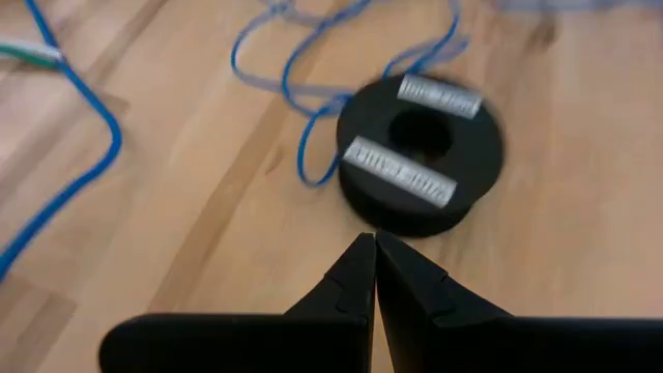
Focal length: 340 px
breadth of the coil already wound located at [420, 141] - 7 cm
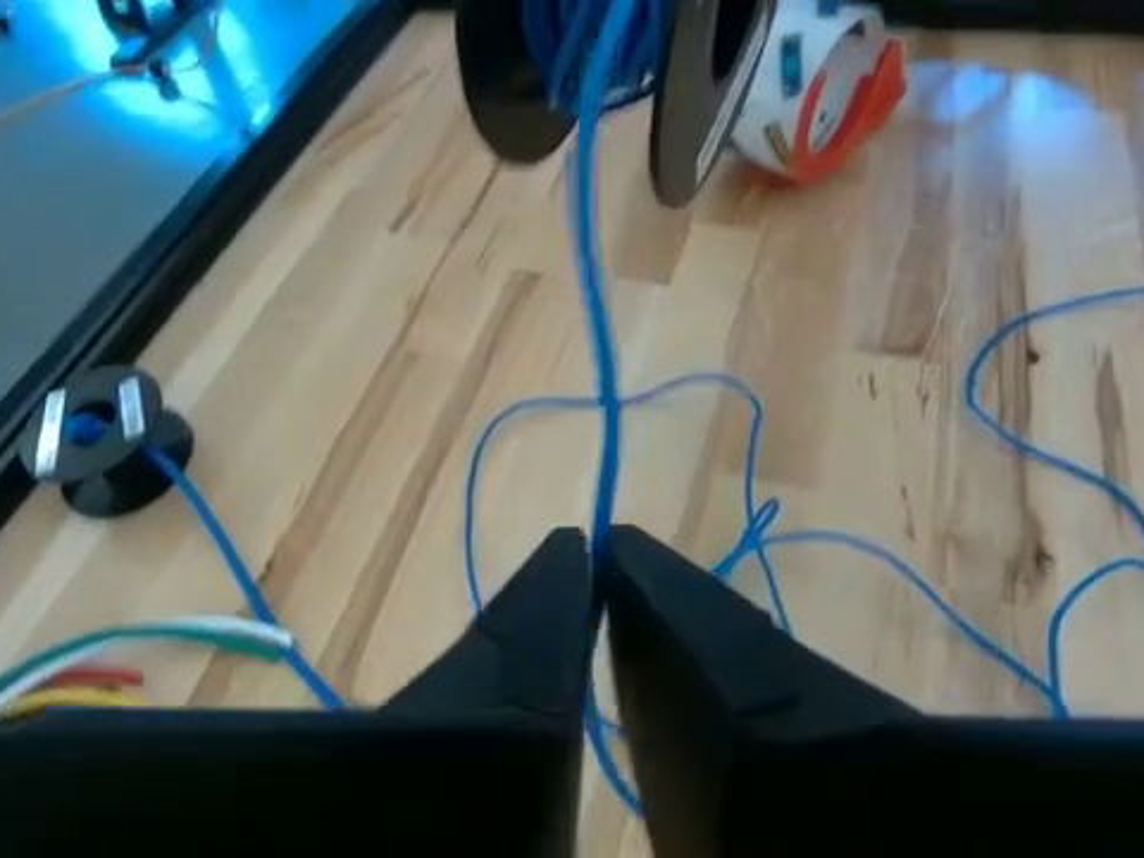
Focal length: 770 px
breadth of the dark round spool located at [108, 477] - 7 cm
